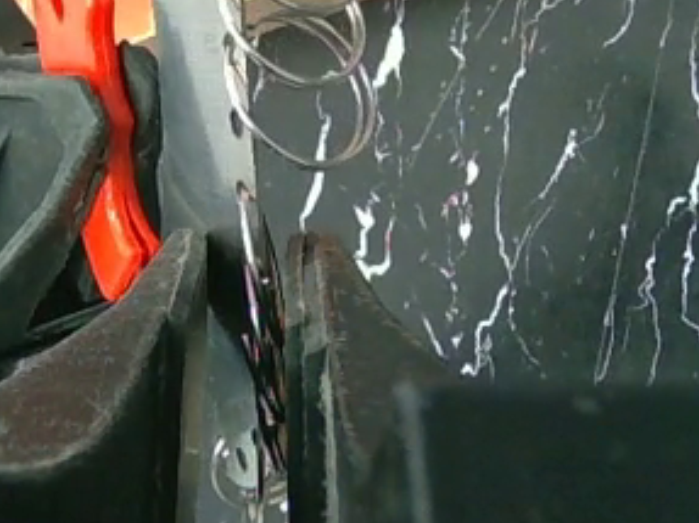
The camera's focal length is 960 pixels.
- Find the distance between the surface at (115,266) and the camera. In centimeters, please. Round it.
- Relative to the camera, the surface at (115,266) sits at a depth of 19 centimeters.
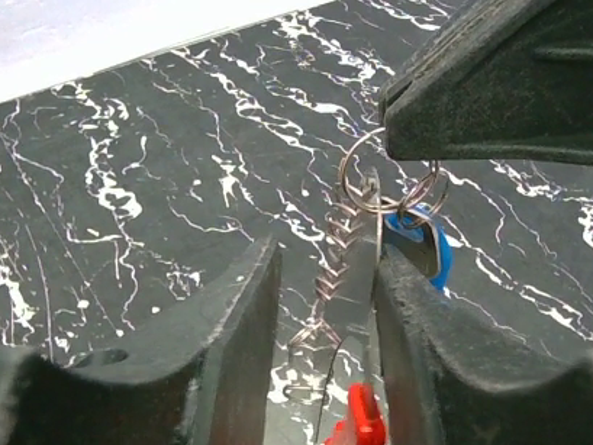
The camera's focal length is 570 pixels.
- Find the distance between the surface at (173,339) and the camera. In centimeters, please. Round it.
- Relative to the camera, the surface at (173,339) sits at a depth of 8 centimeters.
